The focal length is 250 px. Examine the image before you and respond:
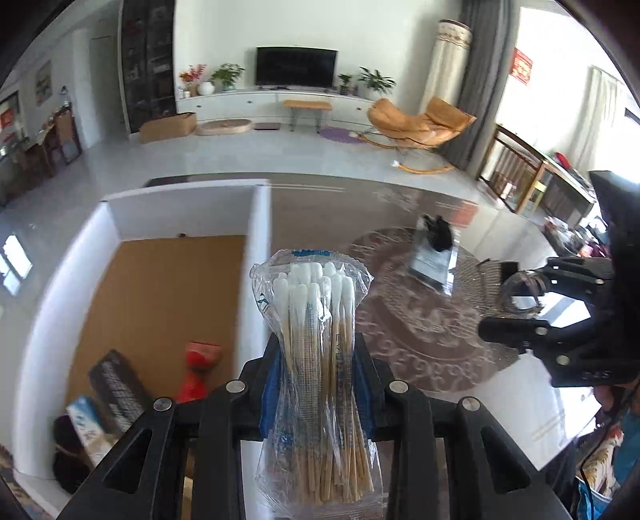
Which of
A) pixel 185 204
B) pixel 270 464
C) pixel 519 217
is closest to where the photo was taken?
pixel 270 464

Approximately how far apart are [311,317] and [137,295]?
0.342 metres

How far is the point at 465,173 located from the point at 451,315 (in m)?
2.913

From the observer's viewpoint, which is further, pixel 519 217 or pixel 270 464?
pixel 519 217

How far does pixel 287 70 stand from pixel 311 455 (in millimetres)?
3272

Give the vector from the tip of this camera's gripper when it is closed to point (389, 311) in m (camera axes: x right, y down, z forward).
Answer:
(0.110, 0.014, 0.224)

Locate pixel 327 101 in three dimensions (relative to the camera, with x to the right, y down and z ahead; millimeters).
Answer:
(139, -2001, 2283)

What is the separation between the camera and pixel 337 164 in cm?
195.3

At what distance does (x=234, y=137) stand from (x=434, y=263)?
2.549 metres

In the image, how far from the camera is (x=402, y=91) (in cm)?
229.5

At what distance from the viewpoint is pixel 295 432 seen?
0.093 meters

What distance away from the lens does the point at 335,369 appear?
0.105m

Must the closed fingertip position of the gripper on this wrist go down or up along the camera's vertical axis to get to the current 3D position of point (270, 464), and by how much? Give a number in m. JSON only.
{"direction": "down", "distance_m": 0.051}

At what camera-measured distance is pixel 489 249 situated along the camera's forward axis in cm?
49.7

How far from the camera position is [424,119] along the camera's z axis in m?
1.905

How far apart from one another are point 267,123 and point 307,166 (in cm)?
121.7

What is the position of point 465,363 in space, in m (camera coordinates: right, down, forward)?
(0.224, 0.126, 0.307)

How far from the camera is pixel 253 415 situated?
71 mm

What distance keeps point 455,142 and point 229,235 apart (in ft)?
10.000

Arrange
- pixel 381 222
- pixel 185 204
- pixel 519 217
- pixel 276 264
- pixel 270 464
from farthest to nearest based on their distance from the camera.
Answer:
pixel 519 217
pixel 381 222
pixel 185 204
pixel 276 264
pixel 270 464

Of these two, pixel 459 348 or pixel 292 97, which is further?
pixel 292 97

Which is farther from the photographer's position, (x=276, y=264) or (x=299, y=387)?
(x=276, y=264)

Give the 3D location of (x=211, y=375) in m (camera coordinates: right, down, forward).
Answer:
(-0.123, 0.114, 0.260)

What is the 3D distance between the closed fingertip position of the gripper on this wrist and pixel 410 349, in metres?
0.237

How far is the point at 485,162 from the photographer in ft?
6.825

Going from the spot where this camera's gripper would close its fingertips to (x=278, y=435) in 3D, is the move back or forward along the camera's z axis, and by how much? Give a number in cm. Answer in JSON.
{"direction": "back", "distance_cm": 3.7}

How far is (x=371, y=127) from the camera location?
2469 millimetres
